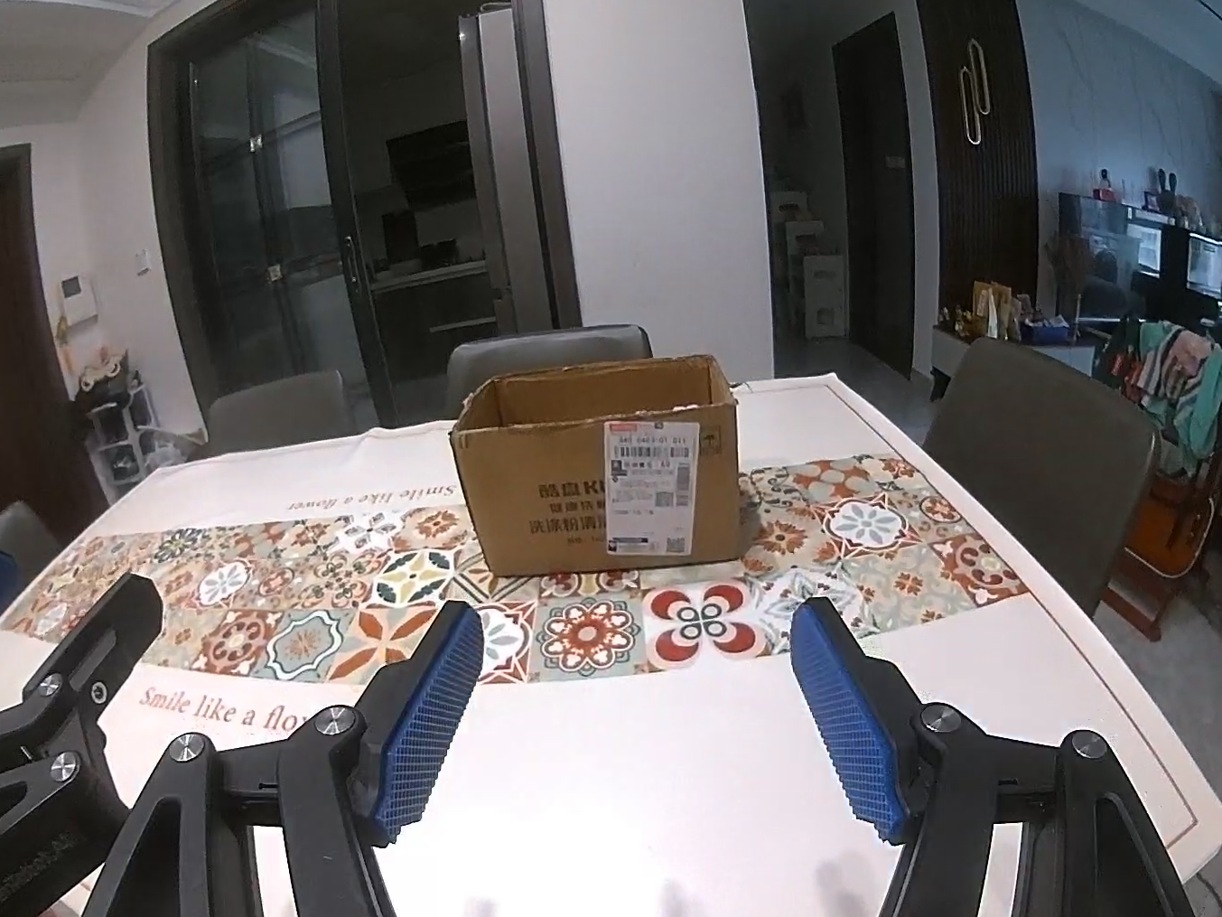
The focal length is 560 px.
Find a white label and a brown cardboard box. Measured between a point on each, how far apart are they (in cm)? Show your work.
White label: at (649, 454), depth ≈ 43.8 cm
Brown cardboard box: at (534, 435), depth ≈ 43.1 cm
Offset across the image ≈ 9.2 cm
Depth offset = 43.8 − 43.1 = 0.7 cm
Distance = √(offset across the image² + depth offset²) = √(9.2² + 0.7²) = 9.2 cm
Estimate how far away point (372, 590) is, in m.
0.500
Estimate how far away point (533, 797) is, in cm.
29.5
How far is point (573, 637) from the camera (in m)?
0.425
